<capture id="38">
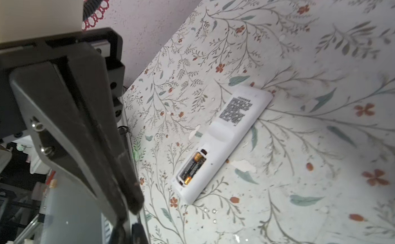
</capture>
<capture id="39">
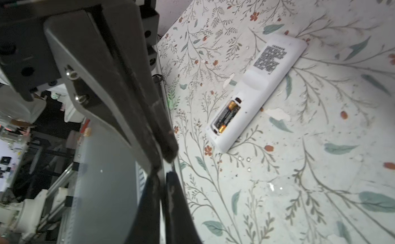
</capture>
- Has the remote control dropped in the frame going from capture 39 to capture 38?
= yes
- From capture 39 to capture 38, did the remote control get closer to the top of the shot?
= no
